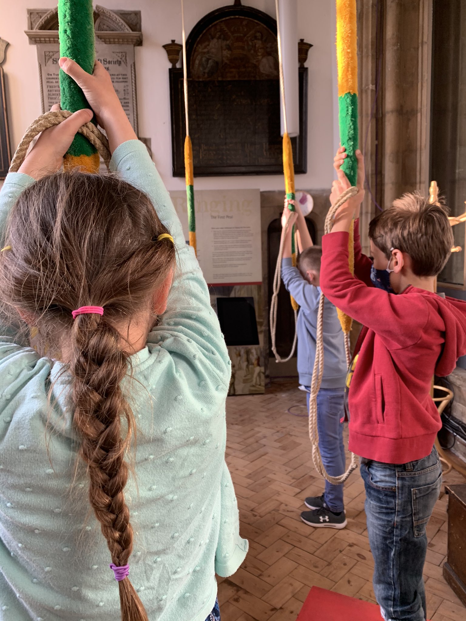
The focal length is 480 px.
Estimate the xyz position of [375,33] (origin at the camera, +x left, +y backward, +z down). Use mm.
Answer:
(-1125, -3779, -2187)

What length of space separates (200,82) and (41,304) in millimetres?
4538

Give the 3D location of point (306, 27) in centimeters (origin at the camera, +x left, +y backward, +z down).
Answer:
(-70, -457, -270)

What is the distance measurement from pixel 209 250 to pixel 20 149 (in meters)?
3.94

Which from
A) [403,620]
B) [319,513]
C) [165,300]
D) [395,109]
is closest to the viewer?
[165,300]

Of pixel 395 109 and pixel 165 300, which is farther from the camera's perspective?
pixel 395 109

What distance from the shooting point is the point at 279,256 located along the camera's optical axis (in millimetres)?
1992

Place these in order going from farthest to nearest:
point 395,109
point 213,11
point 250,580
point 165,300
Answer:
point 213,11 → point 395,109 → point 250,580 → point 165,300

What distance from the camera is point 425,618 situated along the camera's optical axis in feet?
4.26

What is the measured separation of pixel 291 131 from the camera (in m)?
3.09

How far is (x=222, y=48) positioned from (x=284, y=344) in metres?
2.94

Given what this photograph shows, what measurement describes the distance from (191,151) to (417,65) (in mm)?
2493

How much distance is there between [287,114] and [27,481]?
313 cm

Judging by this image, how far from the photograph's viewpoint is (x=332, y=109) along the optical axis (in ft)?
15.3

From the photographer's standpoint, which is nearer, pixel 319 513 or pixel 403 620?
pixel 403 620

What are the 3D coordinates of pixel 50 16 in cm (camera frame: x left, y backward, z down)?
(167, -439, -269)

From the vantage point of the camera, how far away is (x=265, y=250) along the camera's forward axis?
484 centimetres

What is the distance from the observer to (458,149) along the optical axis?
10.8 ft

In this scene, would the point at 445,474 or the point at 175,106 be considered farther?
the point at 175,106

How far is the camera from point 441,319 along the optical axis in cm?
119

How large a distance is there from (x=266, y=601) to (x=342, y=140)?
1663mm

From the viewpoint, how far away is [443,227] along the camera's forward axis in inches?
49.9

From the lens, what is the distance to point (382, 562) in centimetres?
125
